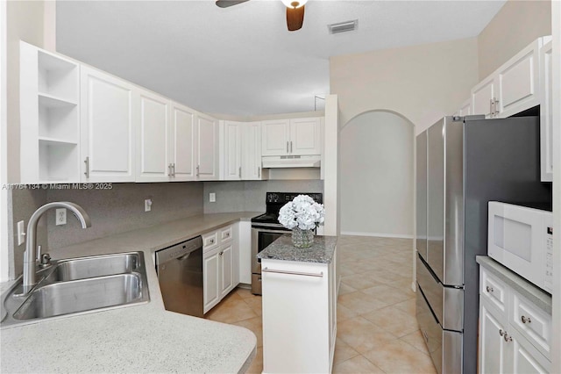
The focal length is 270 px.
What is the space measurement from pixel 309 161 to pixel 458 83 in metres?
1.95

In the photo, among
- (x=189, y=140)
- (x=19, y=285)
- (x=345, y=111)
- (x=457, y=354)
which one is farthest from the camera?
(x=345, y=111)

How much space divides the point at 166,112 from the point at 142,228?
1166 millimetres

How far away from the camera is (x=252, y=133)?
371 cm

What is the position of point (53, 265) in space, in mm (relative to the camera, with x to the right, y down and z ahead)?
(-1282, 442, 1526)

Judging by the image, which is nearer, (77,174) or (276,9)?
(77,174)

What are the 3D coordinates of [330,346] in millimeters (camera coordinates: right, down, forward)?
(333, 1069, 1819)

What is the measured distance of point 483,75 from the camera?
2965 millimetres

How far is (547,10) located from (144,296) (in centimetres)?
317

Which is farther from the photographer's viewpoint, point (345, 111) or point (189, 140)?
point (345, 111)

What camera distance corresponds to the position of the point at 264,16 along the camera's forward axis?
2.60 meters

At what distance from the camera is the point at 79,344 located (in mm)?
833

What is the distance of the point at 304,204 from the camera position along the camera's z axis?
187 centimetres

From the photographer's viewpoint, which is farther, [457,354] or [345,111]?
[345,111]

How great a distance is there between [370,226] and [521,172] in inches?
201

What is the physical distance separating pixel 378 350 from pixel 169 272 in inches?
71.6

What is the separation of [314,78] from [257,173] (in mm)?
1786

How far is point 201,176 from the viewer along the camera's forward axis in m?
3.16

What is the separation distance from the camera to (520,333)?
48.9 inches

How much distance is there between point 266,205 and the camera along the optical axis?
12.8 ft

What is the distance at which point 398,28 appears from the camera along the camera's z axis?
2887 mm

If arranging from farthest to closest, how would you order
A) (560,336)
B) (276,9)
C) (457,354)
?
(276,9) → (457,354) → (560,336)

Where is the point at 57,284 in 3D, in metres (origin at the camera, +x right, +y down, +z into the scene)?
(-1.09, 0.47, 1.32)
